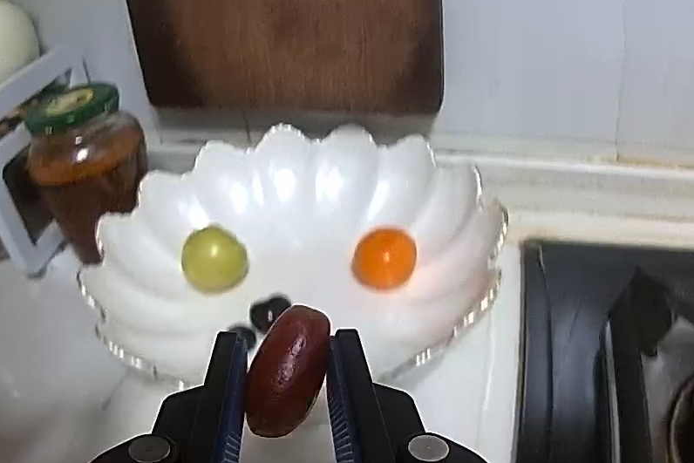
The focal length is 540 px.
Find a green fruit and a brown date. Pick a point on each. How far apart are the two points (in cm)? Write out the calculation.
Green fruit: pixel (213, 256), depth ~ 36.3 cm
Brown date: pixel (285, 374), depth ~ 11.2 cm
Offset in the image plane ~ 4.9 cm
Depth offset = 36.3 - 11.2 = 25.1 cm
Distance = sqrt(offset in the image plane**2 + depth offset**2) = sqrt(4.9**2 + 25.1**2) = 25.6 cm
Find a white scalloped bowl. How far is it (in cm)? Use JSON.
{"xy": [300, 201], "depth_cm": 45.6}
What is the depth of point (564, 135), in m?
0.402
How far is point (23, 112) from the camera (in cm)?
44.4
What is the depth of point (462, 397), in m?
0.292
